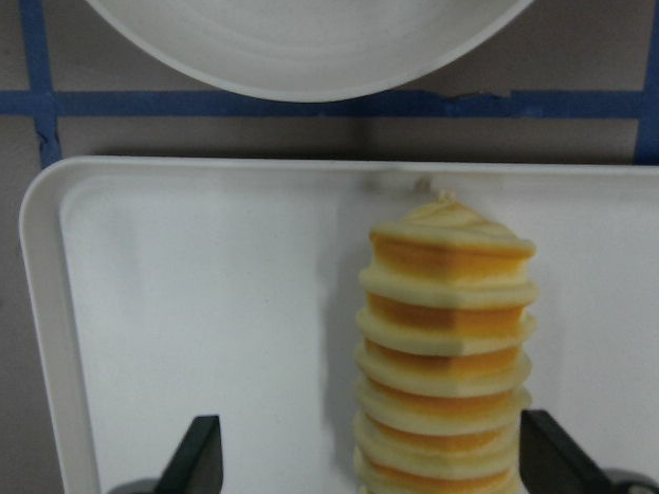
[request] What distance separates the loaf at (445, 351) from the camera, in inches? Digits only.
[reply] 6.1
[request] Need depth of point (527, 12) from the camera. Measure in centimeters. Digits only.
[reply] 16.3
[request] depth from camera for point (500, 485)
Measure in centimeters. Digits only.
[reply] 17.0
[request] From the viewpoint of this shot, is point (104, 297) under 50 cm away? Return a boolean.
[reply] True
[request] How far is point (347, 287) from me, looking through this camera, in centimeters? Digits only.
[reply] 19.6
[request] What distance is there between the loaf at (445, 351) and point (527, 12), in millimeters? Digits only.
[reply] 115
